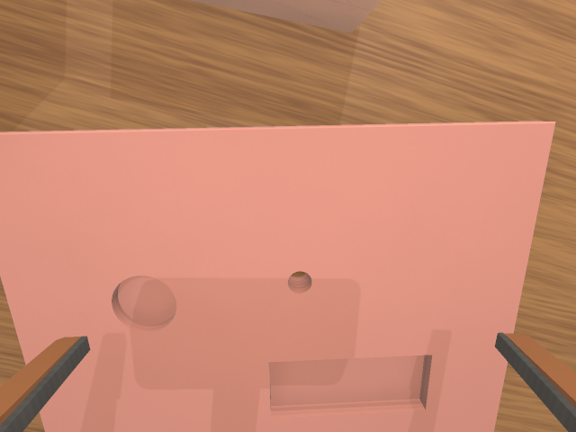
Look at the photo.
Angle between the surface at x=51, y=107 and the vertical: 90°
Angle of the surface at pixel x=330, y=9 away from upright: 0°
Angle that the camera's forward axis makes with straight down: 17°
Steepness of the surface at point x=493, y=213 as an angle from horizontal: 0°
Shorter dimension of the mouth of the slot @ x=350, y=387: 1 inch
